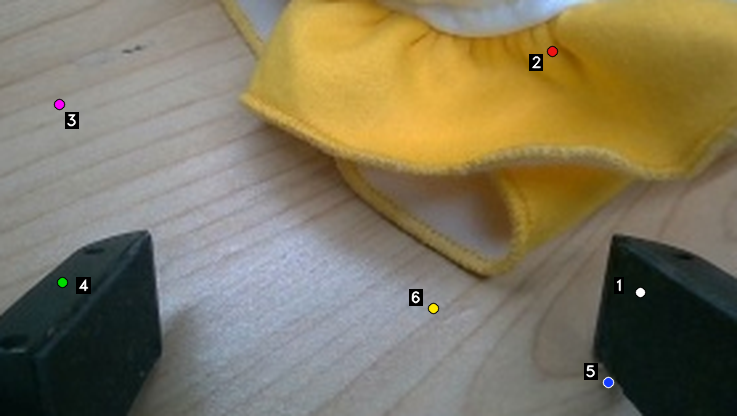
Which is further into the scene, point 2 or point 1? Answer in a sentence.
Point 2 is further away.
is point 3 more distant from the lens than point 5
Yes.
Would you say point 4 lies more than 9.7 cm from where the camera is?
No.
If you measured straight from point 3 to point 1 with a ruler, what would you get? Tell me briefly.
Estimated: 12.0 cm.
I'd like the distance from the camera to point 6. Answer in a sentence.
That's 10.7 cm.
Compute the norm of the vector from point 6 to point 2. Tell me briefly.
Looks like 5.0 cm.
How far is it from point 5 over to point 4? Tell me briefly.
Best guess: 9.0 cm.
